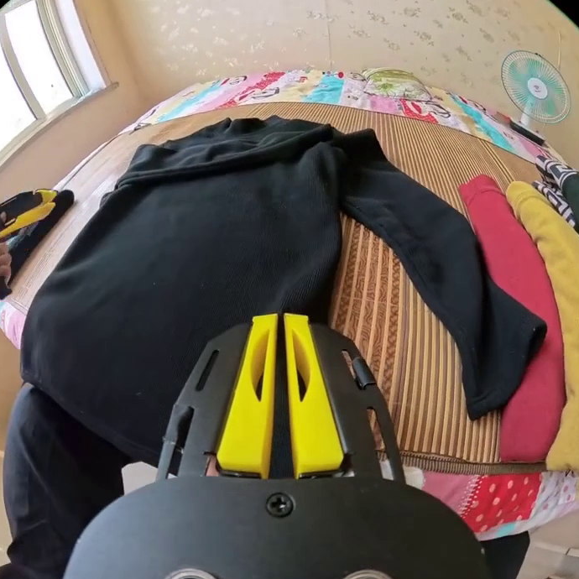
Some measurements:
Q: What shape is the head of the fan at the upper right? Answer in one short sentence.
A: The fan's head is round.
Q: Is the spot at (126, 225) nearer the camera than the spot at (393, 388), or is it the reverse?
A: The spot at (393, 388).
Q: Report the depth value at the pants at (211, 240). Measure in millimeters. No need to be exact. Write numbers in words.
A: Three hundred six millimetres.
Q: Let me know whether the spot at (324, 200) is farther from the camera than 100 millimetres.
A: Yes.
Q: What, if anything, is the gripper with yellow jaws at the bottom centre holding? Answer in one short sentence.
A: Its jaws are over the black garment, but nothing is clearly gripped between them.
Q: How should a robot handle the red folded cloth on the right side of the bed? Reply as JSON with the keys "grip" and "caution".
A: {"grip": "pinch through all the folded layers with gentle pressure", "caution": "lift it slowly so it does not unfold or drag the yellow cloth beside it"}
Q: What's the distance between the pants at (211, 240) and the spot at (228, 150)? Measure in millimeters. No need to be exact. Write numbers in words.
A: Two hundred sixty-five millimetres.
